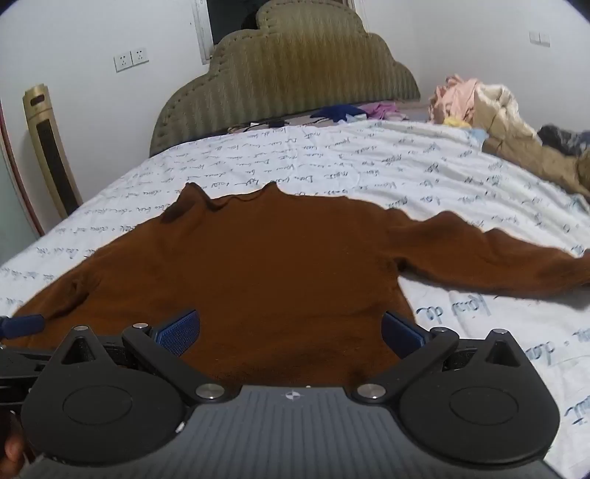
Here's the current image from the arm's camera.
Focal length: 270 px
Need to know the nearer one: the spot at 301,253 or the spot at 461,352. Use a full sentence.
Of the spot at 301,253 and the spot at 461,352, nearest the camera position is the spot at 461,352.

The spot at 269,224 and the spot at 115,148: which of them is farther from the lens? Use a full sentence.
Of the spot at 269,224 and the spot at 115,148, the one farther from the camera is the spot at 115,148.

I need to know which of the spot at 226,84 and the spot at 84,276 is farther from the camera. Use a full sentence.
For the spot at 226,84 versus the spot at 84,276, the deeper object is the spot at 226,84.

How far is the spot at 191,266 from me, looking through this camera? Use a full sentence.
From the lens, the spot at 191,266 is about 27.2 cm away.

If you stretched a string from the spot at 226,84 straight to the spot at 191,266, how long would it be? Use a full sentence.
Going straight from the spot at 226,84 to the spot at 191,266 covers 126.5 cm.

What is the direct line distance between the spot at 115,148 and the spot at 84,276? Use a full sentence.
distance from the spot at 115,148 to the spot at 84,276 is roughly 117.4 cm

